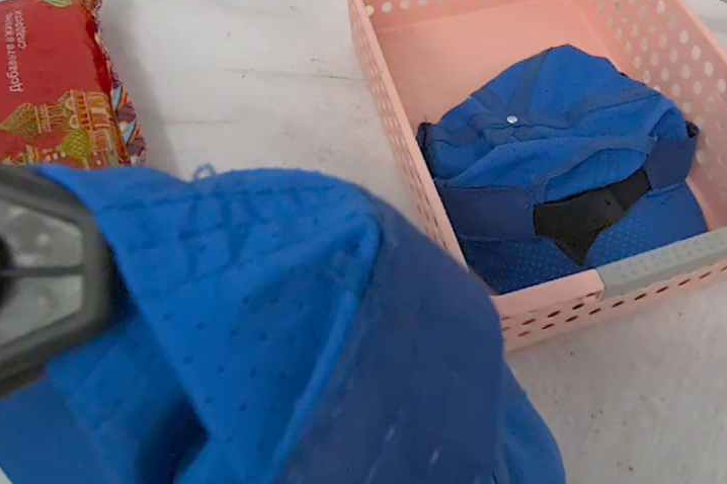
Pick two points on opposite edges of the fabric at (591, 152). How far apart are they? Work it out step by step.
Real size ≈ 16.0 cm
Edges: (442, 202), (685, 121)
Size in the image = √((685 − 442)² + (202 − 121)²) = 256 px
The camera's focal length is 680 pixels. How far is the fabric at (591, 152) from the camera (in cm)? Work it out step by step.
Depth = focal length × real size ÷ size in the image = 680 × 16.0 ÷ 256 = 42.5 cm
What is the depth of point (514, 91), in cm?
45.1
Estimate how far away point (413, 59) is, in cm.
52.1
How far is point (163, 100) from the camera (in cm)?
48.8
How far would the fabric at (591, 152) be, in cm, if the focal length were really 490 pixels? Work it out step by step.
Depth = focal length × real size ÷ size in the image = 490 × 16.0 ÷ 256 = 30.6 cm
